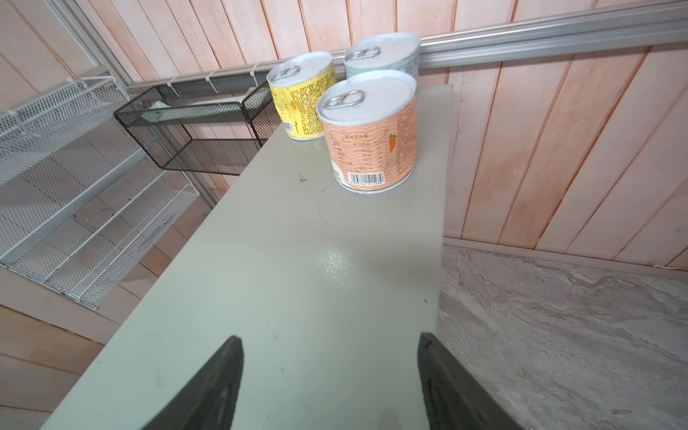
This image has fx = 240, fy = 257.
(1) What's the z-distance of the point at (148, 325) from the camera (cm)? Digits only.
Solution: 17.2
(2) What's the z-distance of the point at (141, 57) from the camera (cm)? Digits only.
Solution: 53.9
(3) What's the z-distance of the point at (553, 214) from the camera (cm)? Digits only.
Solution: 44.8
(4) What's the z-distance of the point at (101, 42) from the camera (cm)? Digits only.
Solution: 53.5
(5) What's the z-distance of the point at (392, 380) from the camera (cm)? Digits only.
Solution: 11.8
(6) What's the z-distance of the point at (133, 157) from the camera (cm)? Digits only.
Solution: 53.9
